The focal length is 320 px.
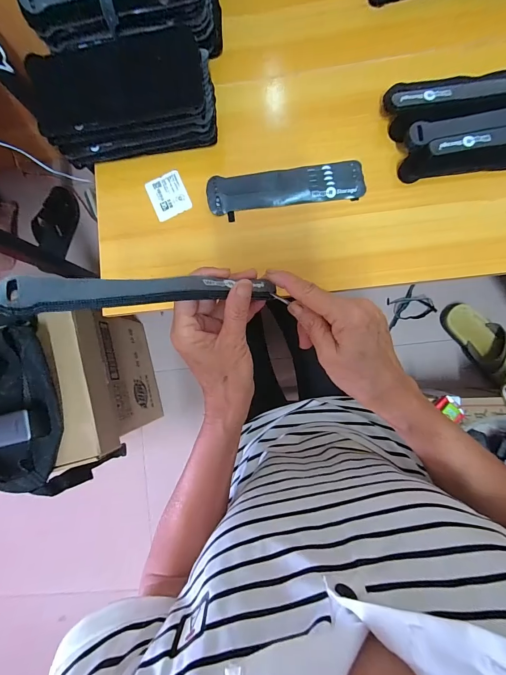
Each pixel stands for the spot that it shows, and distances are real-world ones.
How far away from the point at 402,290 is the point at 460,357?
0.747 feet

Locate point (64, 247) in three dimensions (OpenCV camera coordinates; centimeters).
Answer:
(-56.1, -26.8, 96.5)

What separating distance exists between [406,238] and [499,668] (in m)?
0.39

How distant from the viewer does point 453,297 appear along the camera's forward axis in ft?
2.85

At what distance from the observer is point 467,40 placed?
414mm

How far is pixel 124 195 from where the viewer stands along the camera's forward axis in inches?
17.33

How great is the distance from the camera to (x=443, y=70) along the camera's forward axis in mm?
412

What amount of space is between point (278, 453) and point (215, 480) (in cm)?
9.4

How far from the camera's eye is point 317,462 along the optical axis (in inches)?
12.47

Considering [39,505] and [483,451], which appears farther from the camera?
[39,505]

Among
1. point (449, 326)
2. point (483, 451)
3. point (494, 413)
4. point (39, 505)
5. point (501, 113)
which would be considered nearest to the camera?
point (483, 451)

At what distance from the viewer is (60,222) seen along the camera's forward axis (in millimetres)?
948

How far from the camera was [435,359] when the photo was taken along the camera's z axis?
871mm

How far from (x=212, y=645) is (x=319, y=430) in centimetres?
24.1

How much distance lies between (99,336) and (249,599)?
23.63 inches

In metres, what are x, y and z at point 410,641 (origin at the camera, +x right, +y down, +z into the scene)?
(0.068, 0.132, 0.140)

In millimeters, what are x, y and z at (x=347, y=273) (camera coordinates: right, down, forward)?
(121, -82, 414)

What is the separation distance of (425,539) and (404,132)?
16.77 inches

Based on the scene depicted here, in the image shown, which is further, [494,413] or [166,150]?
[494,413]

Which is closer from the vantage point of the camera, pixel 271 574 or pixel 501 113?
pixel 271 574

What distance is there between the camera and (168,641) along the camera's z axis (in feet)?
0.64

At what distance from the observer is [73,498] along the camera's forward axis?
134.5 cm

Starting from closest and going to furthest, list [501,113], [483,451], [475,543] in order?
1. [475,543]
2. [483,451]
3. [501,113]
